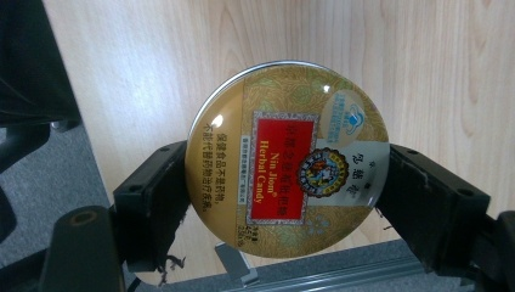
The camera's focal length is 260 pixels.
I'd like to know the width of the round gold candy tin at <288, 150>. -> 0.066 m.
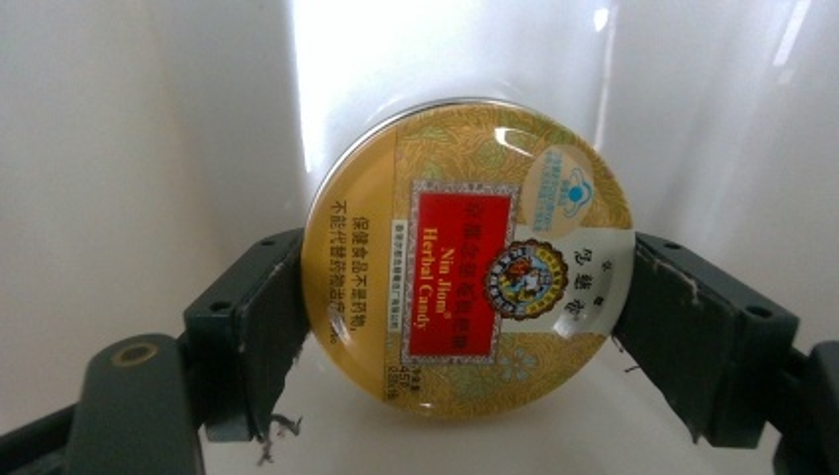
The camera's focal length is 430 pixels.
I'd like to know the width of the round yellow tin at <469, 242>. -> 0.067 m.
